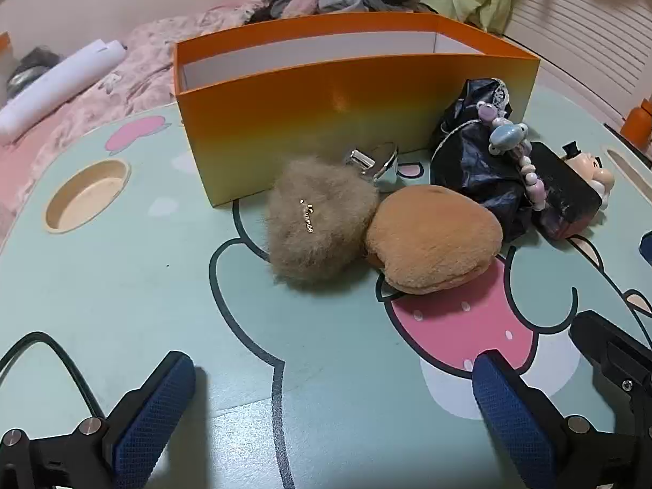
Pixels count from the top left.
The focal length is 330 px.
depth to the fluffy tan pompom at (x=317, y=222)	119 millimetres
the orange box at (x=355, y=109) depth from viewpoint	156 millimetres
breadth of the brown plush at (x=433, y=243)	47 millimetres
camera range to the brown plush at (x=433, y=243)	111 millimetres
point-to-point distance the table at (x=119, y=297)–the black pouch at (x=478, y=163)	176 millimetres
